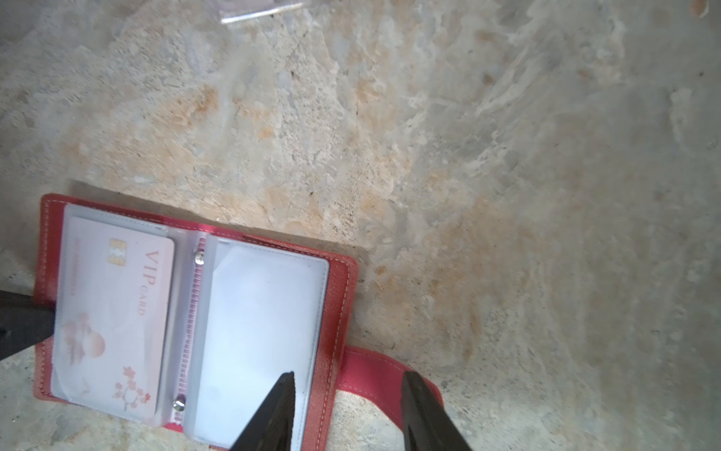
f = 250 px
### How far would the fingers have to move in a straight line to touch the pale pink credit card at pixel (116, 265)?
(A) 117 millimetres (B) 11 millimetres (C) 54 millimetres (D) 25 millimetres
(A)

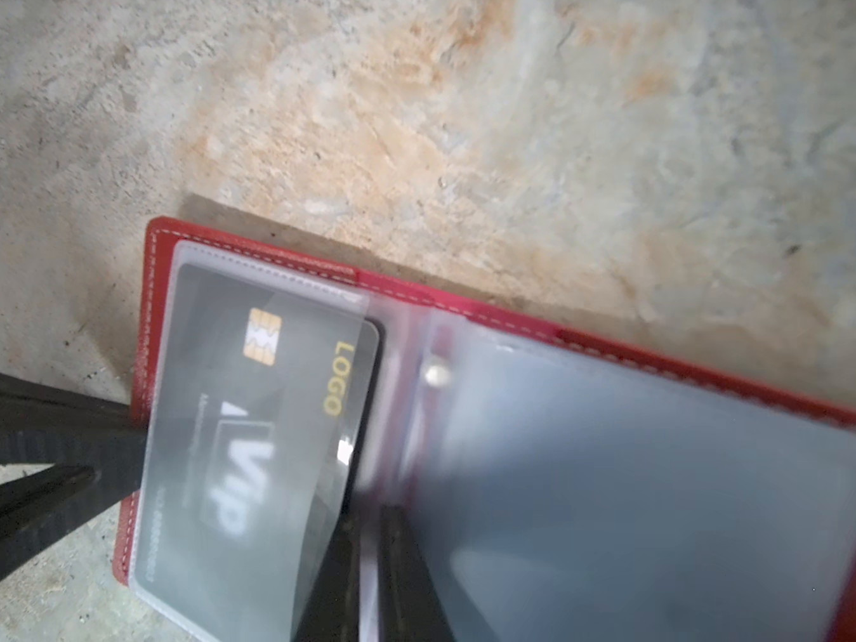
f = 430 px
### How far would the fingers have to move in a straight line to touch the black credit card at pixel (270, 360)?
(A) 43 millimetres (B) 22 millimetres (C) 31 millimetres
(A)

